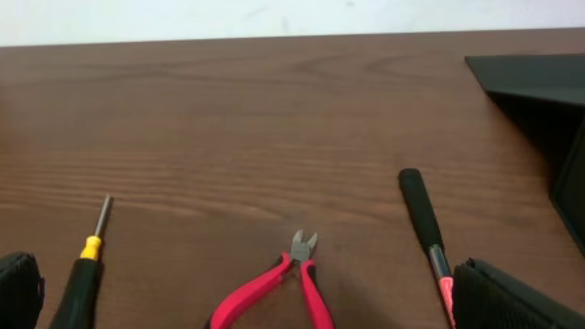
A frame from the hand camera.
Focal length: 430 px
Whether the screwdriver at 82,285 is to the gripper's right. no
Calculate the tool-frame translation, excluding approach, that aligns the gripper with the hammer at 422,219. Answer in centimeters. 12.6 centimeters to the right, 12.0 centimeters down
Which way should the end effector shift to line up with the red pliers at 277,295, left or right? right
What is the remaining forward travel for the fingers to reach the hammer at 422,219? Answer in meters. about 0.175 meters
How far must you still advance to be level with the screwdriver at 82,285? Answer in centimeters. about 13.4 centimeters
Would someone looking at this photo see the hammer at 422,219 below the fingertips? no
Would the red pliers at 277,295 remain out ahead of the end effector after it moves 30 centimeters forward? no
